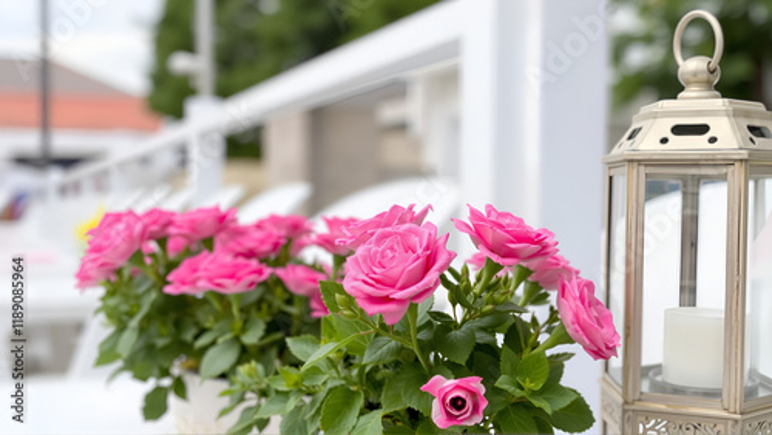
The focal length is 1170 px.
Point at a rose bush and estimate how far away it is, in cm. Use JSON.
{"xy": [201, 293], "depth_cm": 130.6}
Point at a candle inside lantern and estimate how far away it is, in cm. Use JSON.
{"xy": [694, 347], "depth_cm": 106.7}
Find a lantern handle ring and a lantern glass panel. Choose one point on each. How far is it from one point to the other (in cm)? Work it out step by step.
Lantern handle ring: pixel (715, 31), depth ≈ 106.7 cm
Lantern glass panel: pixel (684, 283), depth ≈ 110.8 cm
Gap across the image ≈ 23.3 cm
Depth gap = 110.8 − 106.7 = 4.1 cm
Distance = √(gap across the image² + depth gap²) = √(23.3² + 4.1²) = 23.7 cm
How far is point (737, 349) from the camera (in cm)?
103.0
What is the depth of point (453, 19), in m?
1.385
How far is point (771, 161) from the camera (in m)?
1.036
